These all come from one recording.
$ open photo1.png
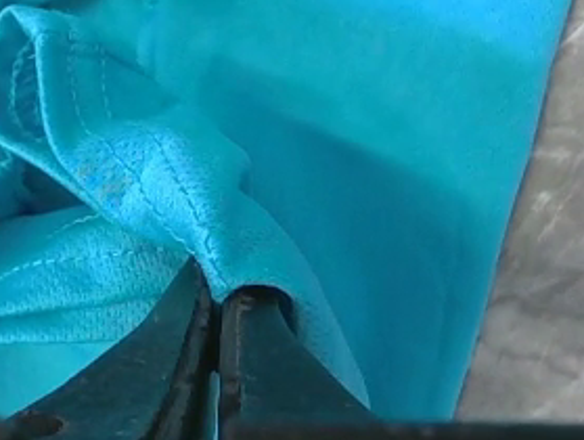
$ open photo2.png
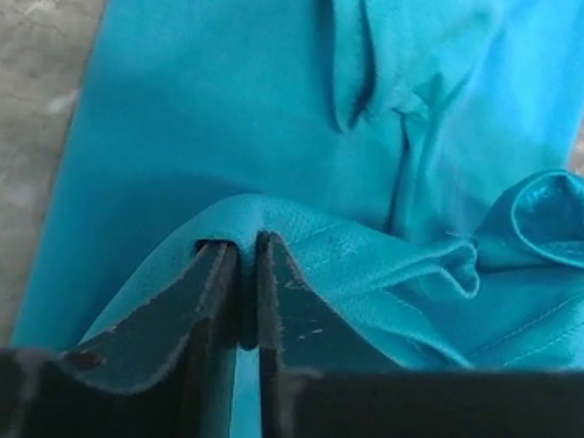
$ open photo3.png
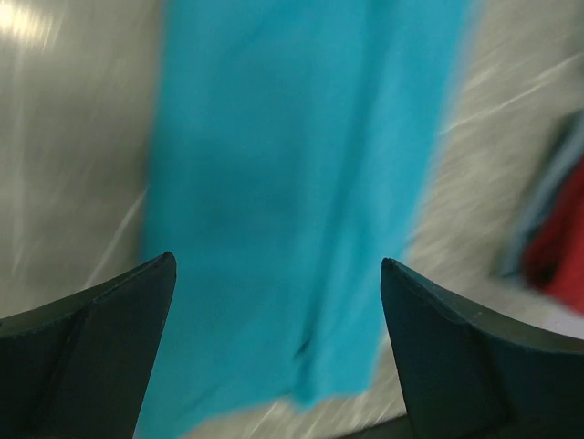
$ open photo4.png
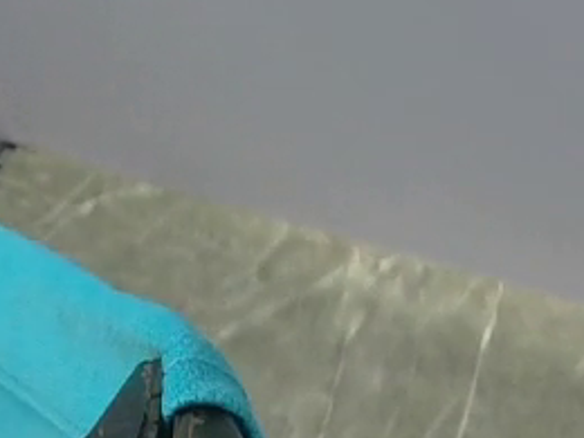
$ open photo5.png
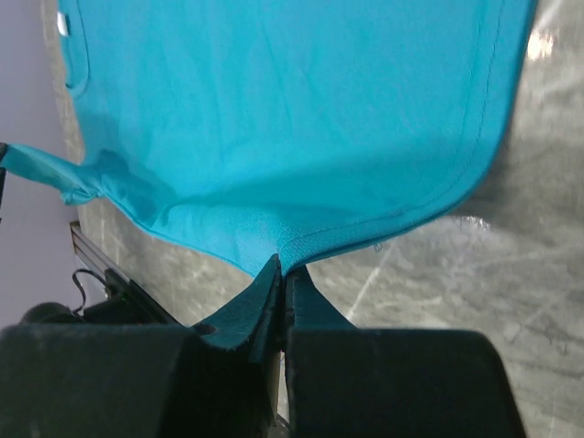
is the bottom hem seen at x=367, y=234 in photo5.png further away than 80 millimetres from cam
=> Yes
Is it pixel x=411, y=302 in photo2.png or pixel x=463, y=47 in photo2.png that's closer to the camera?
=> I'd say pixel x=411, y=302 in photo2.png.
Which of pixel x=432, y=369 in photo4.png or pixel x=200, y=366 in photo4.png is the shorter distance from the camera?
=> Pixel x=200, y=366 in photo4.png is nearer.
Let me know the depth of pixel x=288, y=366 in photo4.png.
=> Pixel x=288, y=366 in photo4.png sits about 691 millimetres away.
